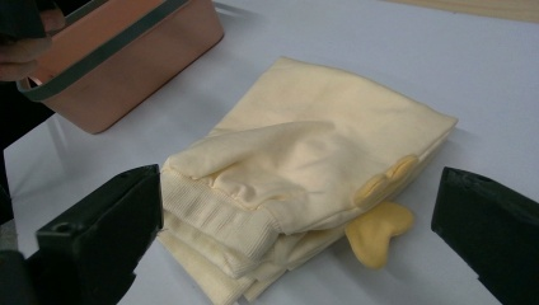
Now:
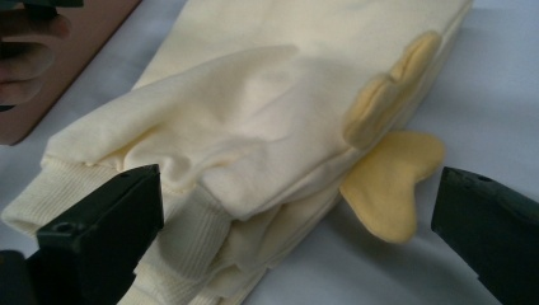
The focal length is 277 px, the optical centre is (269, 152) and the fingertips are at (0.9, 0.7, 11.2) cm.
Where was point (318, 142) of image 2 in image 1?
[338, 200]
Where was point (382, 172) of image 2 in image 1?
[372, 225]
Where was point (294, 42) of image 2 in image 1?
[333, 122]
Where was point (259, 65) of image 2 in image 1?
[307, 133]
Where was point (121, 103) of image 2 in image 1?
[218, 143]
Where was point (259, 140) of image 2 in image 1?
[301, 187]
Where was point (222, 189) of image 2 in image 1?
[281, 214]
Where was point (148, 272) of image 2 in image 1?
[221, 252]
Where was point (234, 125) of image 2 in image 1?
[284, 171]
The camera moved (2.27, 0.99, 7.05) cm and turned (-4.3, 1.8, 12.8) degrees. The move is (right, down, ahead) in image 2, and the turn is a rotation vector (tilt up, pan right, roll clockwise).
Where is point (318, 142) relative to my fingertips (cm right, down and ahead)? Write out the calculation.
In image 1: (338, 200)
Lens distortion: small
With the camera's turn undone = (338, 200) rotated by (4.3, -1.8, -12.8) degrees = (335, 164)
Shift in y = 164 - 142 = 22 px
Pixels from centre = 164 - 152 = 12 px
Depth = (focal length * move down - pixels from centre * move ahead) / shift = (277 * 0.99 - 12 * 7.05) / 22 = (274.23 - 84.6) / 22 = 189.63 / 22 = 8.6 cm
Right of the camera = (x - centre x) * depth / focal length = (318 - 269) * 8.6 / 277 = 1.5 cm
Down from the camera = (y - centre y) * depth / focal length = (142 - 152) * 8.6 / 277 = -0.3 cm
From the fingertips = (right, down, depth) - fingertips = (1.5, -0.3, 8.6) - (0.9, 0.7, 11.2) = (0.6, -1.0, -2.6) cm
Would closing now pinch that exact spot? maybe
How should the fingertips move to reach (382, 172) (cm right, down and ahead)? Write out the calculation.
In image 1: (372, 225)
Lens distortion: small
With the camera's turn undone = (372, 225) rotated by (4.3, -1.8, -12.8) degrees = (372, 180)
Shift in x = 372 - 382 = -10 px
Pixels from centre = 372 - 269 = 103 px
Depth = (focal length * move right - pixels from centre * move ahead) / shift = (277 * 2.27 - 103 * 7.05) / (-10) = (628.79 - 726.15) / (-10) = -97.36 / (-10) = 9.7 cm
Right of the camera = (x - centre x) * depth / focal length = (382 - 269) * 9.7 / 277 = 4.0 cm
Down from the camera = (y - centre y) * depth / focal length = (172 - 152) * 9.7 / 277 = 0.7 cm
From the fingertips = (right, down, depth) - fingertips = (4.0, 0.7, 9.7) - (0.9, 0.7, 11.2) = (3.1, 0.0, -1.5) cm
Would closing now pinch that exact spot? maybe
